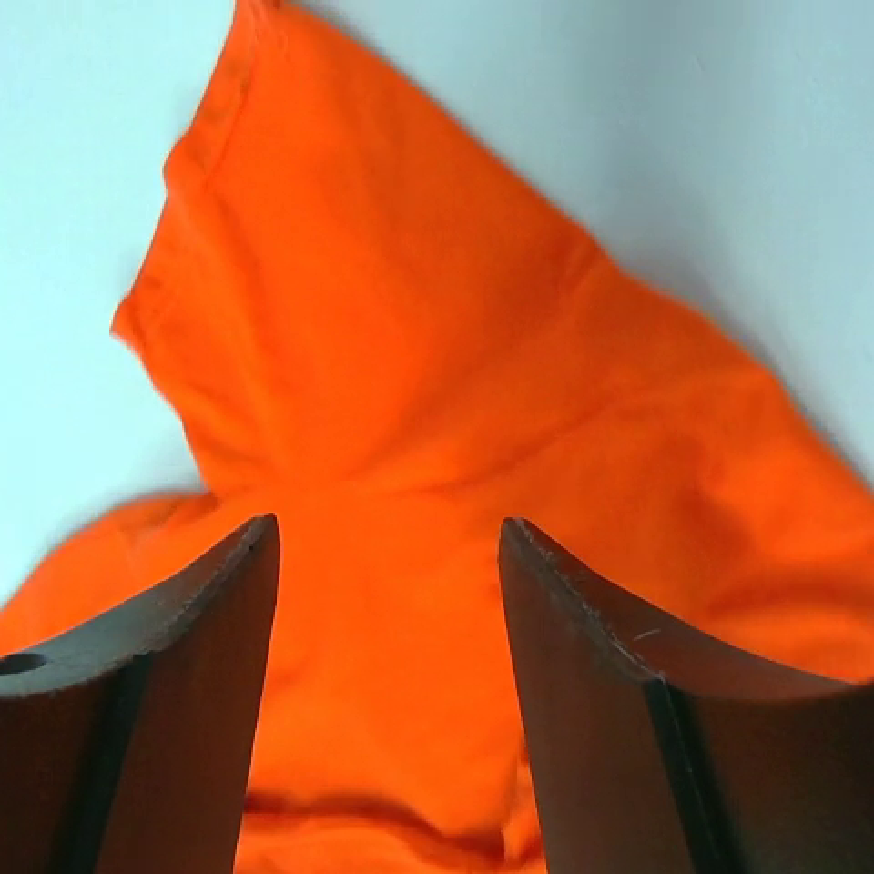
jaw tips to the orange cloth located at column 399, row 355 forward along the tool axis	89 mm
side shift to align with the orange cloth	3 mm right
